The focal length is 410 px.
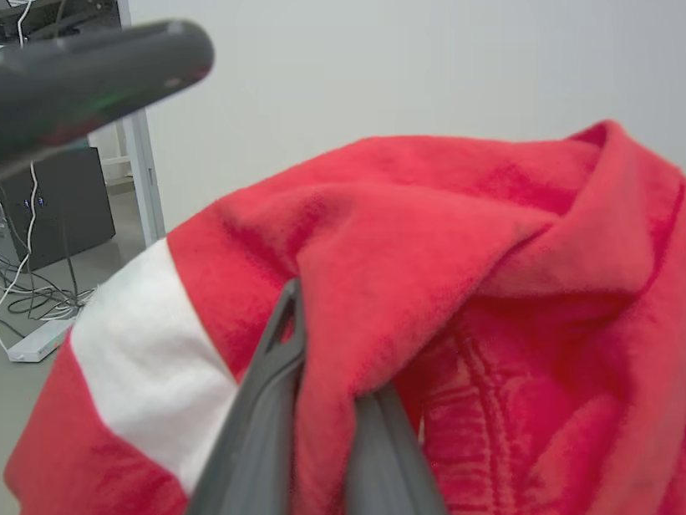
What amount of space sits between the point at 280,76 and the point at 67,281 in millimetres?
1386

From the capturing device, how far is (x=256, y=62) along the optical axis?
2.135 feet

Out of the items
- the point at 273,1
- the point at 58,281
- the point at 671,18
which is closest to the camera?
the point at 671,18

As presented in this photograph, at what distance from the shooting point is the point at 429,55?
0.559 m

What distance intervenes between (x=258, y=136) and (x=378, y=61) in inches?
9.14

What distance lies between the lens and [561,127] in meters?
0.532

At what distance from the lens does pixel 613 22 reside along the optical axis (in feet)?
1.572

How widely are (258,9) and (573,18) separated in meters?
0.432

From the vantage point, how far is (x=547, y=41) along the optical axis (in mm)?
508

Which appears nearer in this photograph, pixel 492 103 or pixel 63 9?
pixel 492 103

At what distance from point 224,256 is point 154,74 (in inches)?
2.14

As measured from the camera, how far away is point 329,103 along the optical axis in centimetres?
63.0

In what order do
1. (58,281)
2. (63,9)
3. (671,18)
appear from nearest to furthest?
(671,18) < (63,9) < (58,281)

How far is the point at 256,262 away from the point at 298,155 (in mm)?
595

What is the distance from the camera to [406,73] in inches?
22.74

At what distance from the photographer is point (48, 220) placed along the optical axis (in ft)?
5.581

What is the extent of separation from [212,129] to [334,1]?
0.294m

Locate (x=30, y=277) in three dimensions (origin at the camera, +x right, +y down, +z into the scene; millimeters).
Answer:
(-1271, 82, 1561)

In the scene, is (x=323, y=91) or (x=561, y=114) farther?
(x=323, y=91)

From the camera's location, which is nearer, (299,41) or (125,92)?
(125,92)

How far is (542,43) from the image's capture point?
20.10 inches

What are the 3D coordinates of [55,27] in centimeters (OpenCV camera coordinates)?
(-65.3, -52.4, 88.2)

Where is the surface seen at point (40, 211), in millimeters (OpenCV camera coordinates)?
(-1296, -197, 1657)
